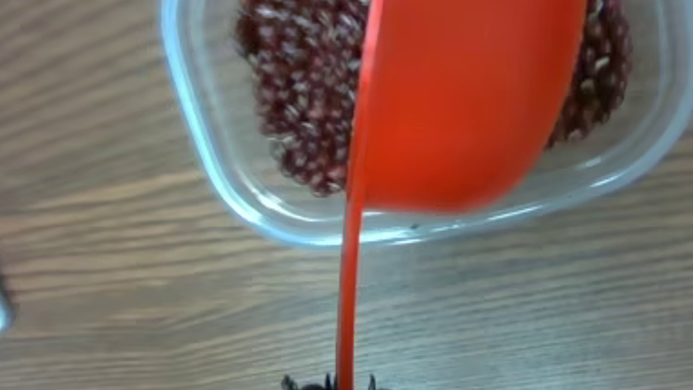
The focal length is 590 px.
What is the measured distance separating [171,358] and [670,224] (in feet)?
0.838

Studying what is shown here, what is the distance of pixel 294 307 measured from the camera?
0.295 metres

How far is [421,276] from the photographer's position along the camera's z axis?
277 millimetres

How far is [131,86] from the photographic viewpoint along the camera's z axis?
280 millimetres

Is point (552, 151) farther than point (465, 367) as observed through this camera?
No

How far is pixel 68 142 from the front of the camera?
29.5 cm

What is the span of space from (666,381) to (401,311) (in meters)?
0.127

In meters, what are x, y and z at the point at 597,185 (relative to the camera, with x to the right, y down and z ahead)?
(0.077, -0.003, 0.178)

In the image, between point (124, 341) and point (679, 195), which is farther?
point (124, 341)

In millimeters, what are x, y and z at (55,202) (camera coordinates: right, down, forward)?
(-149, 4, 306)

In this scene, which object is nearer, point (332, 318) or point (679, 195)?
point (679, 195)

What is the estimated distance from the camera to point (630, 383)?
10.64 inches

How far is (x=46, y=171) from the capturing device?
0.302m

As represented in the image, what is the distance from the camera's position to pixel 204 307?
0.306m

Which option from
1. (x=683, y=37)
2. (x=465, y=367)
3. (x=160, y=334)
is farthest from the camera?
(x=160, y=334)

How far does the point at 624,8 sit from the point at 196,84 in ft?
0.475

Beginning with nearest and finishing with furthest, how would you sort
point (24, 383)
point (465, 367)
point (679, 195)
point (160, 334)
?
point (679, 195)
point (465, 367)
point (160, 334)
point (24, 383)

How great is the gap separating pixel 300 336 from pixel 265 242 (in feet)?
0.172

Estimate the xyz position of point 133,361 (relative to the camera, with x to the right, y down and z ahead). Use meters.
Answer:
(-0.117, 0.092, 0.325)

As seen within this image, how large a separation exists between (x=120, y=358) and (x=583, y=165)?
263 mm

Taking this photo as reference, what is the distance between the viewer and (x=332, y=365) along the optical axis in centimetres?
30.0

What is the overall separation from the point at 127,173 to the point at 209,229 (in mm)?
49

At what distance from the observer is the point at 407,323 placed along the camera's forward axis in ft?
0.936
